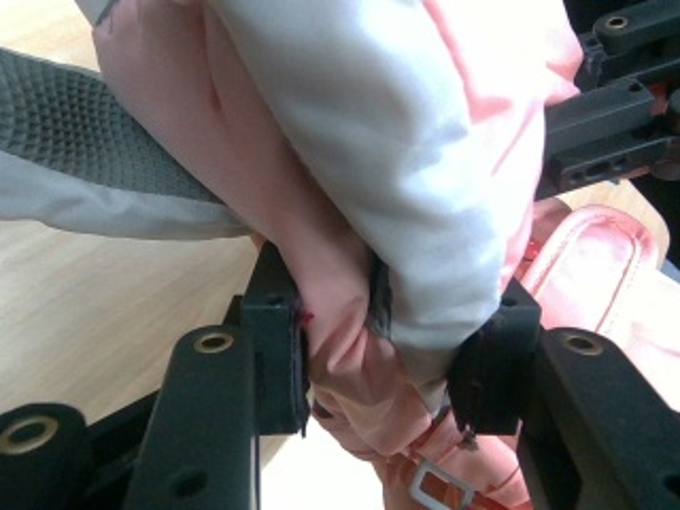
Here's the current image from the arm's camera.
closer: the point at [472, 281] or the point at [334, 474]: point at [472, 281]
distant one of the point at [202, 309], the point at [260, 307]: point at [202, 309]
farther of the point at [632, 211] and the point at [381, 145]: point at [632, 211]
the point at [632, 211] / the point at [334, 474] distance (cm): 38.2
